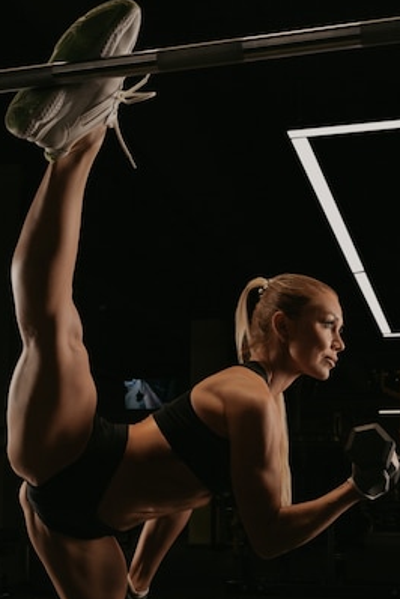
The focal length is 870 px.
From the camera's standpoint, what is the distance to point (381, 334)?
11.7 m

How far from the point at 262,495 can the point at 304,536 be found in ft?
0.39

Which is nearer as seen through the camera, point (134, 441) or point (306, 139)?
point (134, 441)

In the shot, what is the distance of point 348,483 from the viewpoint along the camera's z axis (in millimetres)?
1731

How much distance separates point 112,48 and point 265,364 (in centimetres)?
75

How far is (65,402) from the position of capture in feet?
5.79

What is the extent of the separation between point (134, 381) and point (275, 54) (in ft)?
39.6

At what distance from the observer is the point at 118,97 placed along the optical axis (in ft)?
6.17

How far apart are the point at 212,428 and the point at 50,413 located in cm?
35

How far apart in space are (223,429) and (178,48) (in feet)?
2.57

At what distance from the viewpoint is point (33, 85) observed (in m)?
1.69

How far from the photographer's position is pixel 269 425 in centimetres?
181

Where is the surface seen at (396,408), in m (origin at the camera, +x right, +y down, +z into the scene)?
(3.76, 2.09, 16.52)

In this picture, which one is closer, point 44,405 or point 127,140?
point 44,405

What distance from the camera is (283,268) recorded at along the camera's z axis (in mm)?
8612

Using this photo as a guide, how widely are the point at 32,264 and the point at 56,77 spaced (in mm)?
365

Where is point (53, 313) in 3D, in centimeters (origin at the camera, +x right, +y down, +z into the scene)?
(-29, 3, 174)

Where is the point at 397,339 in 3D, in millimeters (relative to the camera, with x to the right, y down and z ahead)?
(2758, 557, 12069)

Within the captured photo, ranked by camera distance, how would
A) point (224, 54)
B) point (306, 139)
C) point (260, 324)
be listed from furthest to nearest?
point (306, 139)
point (260, 324)
point (224, 54)

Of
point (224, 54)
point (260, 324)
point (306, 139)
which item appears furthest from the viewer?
point (306, 139)

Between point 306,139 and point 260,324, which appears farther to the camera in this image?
point 306,139

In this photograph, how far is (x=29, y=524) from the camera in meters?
1.97

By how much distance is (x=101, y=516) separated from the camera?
1906 millimetres
